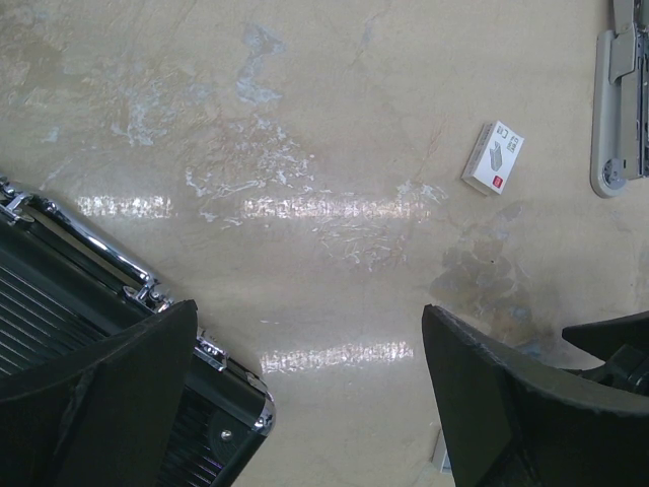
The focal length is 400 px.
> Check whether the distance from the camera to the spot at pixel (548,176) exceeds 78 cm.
No.
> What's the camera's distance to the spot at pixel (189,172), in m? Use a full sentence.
Seen from the camera, the spot at pixel (189,172) lies at a depth of 0.272 m.
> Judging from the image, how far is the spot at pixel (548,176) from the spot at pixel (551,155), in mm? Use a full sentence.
Going straight from the spot at pixel (548,176) to the spot at pixel (551,155) covers 19 mm.
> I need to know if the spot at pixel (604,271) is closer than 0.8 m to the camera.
Yes.
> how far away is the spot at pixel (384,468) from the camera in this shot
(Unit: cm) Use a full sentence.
The spot at pixel (384,468) appears at a camera distance of 31.2 cm.
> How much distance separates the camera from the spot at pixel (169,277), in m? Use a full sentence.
Seen from the camera, the spot at pixel (169,277) lies at a depth of 0.269 m.
